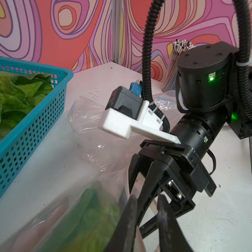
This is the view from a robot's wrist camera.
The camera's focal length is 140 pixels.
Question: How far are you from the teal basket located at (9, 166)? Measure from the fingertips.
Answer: 0.260 meters

